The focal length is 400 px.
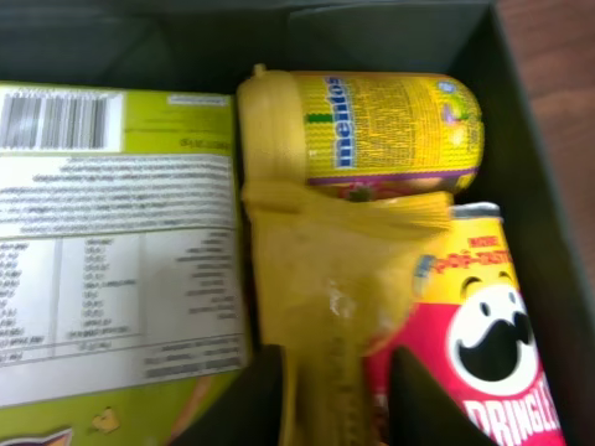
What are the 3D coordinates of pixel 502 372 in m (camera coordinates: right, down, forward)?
(0.062, 0.045, 0.116)

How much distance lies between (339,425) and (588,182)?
0.707 ft

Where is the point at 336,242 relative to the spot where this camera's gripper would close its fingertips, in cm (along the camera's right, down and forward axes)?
(0.2, -2.9, 0.7)

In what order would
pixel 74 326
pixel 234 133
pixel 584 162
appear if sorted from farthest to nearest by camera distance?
pixel 584 162 > pixel 234 133 > pixel 74 326

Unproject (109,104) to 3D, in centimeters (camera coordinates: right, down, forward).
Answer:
(-6.0, -3.8, 13.6)

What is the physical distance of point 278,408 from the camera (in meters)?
0.088

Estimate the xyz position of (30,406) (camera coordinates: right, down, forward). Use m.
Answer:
(-0.067, 0.046, 0.107)

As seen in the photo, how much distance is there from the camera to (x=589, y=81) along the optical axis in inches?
9.29

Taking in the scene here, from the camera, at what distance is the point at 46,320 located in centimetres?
11.3

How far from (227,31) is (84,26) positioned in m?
0.042

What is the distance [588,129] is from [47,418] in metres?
0.287

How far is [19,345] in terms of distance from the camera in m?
0.110

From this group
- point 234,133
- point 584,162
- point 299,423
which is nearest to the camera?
point 299,423

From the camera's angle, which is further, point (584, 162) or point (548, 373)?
point (584, 162)

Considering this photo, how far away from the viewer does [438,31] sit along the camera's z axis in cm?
14.6

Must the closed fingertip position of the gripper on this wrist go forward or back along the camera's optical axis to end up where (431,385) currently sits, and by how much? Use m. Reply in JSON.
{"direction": "back", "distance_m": 0.025}

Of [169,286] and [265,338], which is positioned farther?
[169,286]

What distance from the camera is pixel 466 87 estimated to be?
15.3 cm

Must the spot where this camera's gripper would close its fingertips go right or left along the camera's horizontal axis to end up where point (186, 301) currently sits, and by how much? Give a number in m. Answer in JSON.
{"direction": "left", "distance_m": 0.039}

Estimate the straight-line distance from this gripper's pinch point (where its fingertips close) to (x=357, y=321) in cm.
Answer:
1.2

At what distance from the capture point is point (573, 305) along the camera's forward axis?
118mm

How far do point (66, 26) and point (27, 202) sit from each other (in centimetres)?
5.4

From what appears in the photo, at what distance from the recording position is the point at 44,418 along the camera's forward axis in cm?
10.7

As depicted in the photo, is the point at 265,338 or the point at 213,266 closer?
the point at 265,338

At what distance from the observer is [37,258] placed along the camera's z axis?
0.117 metres

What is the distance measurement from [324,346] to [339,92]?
8.3 cm
